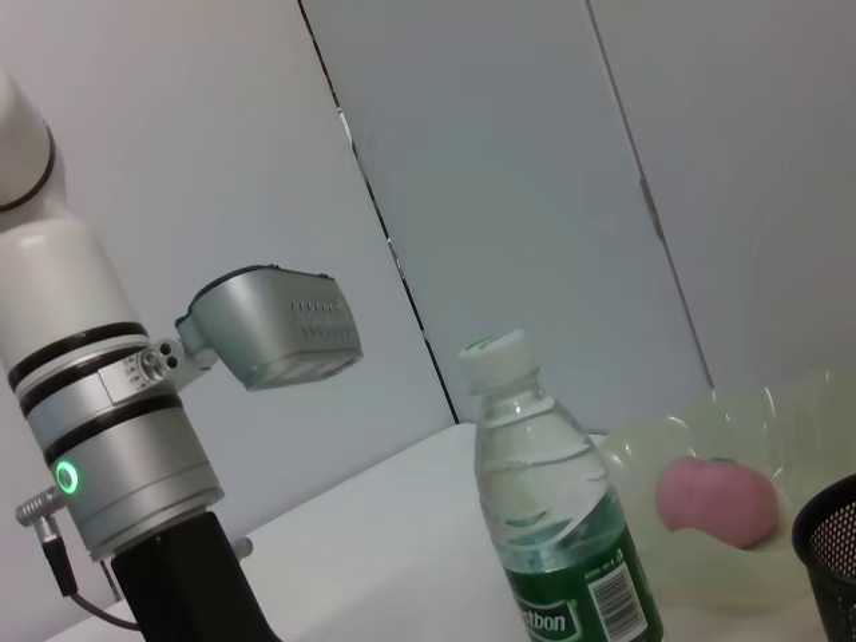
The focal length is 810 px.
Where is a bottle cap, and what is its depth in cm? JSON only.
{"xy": [498, 360], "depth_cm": 34.4}
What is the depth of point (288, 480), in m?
0.87
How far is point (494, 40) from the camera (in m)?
0.66
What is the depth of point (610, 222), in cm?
63.1
